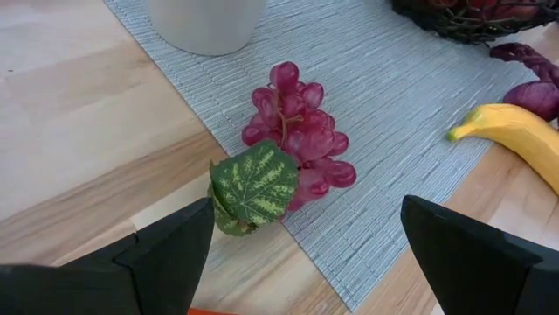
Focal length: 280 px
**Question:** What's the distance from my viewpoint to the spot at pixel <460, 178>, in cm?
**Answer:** Roughly 26.6 centimetres

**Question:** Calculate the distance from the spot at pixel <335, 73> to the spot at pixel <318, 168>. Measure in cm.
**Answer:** Roughly 14.3 centimetres

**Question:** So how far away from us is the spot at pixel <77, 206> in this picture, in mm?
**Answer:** Roughly 167 millimetres

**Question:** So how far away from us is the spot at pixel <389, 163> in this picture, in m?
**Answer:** Roughly 0.250 metres

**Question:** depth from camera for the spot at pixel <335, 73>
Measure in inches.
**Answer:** Roughly 11.0 inches

